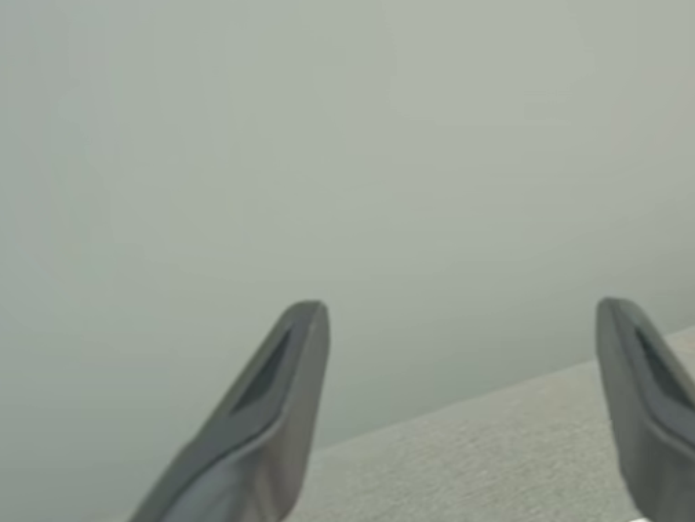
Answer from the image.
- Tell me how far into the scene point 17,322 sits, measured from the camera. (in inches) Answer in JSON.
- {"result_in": 23.4}
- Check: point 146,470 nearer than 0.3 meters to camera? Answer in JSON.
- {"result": false}
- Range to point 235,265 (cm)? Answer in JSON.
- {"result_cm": 60.6}
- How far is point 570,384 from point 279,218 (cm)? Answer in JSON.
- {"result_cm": 28.9}
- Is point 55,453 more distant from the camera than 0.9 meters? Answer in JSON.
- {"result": false}
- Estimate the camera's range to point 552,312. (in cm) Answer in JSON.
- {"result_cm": 67.8}
